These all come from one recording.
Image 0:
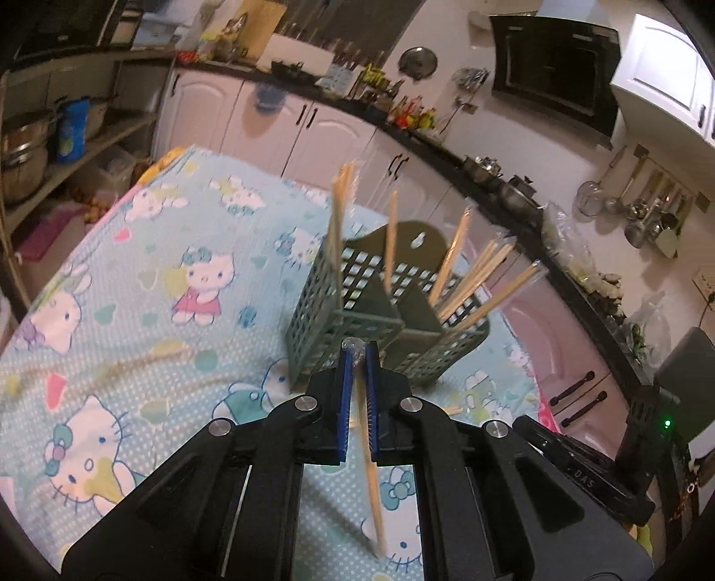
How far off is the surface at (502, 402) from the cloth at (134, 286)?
about 50.9 cm
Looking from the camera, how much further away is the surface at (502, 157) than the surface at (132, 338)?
about 109.8 cm
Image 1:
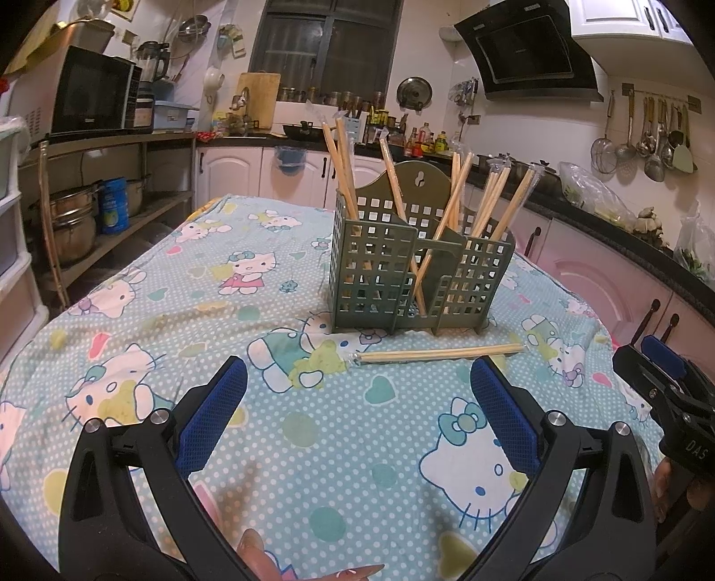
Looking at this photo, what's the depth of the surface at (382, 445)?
about 15.7 cm
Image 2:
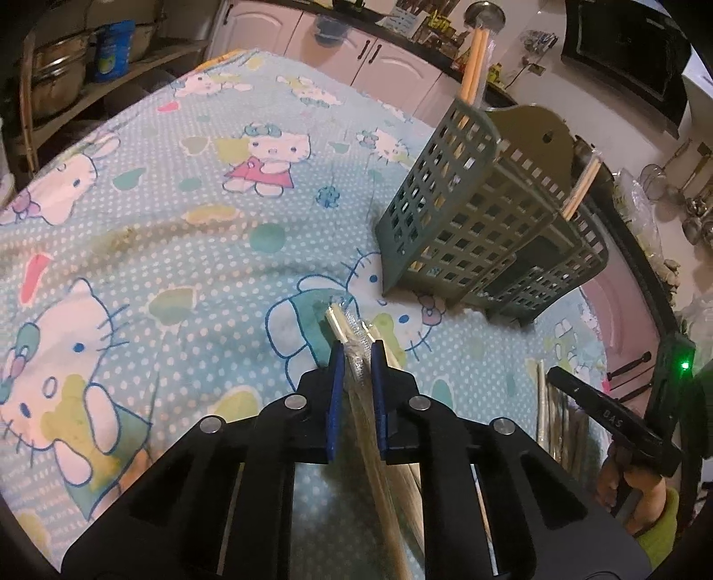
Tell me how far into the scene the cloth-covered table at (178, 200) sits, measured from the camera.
about 14.3 cm
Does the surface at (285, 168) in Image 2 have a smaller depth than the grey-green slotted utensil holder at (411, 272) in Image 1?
yes
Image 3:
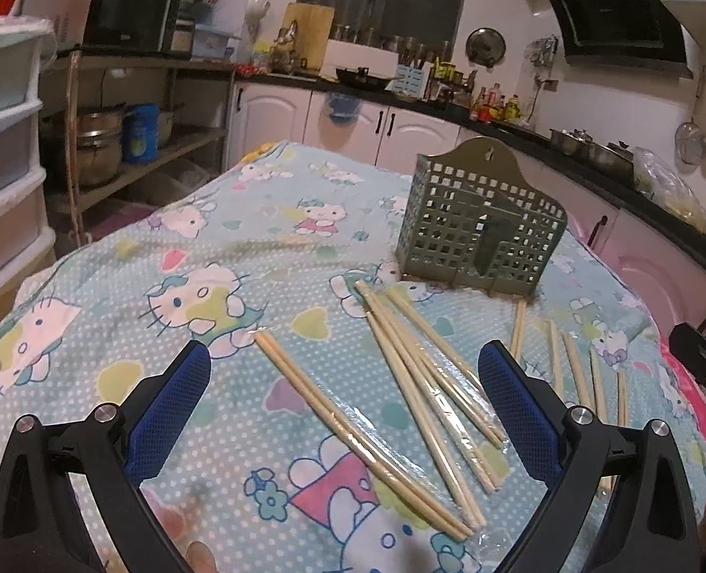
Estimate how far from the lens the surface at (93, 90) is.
about 79.1 cm
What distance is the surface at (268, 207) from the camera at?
about 42.1 cm
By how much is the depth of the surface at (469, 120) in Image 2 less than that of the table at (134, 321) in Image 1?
7.7 cm
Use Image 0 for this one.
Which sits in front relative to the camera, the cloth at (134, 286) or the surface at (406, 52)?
the cloth at (134, 286)
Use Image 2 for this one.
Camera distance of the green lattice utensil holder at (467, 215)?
about 13.6 cm
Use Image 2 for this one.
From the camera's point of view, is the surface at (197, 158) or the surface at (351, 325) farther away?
the surface at (197, 158)
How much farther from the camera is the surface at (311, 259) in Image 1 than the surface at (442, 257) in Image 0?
11.4 cm
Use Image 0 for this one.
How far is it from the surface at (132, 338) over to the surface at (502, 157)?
about 169.2 cm
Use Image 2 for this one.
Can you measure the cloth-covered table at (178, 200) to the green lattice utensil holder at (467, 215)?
about 17.4 cm
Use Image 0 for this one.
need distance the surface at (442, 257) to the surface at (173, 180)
about 44.3 cm
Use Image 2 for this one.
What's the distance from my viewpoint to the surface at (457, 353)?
about 17.7 cm
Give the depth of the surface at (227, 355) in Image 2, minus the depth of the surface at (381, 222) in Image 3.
-34.7 cm
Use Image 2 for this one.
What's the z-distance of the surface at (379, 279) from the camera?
about 18.3 cm
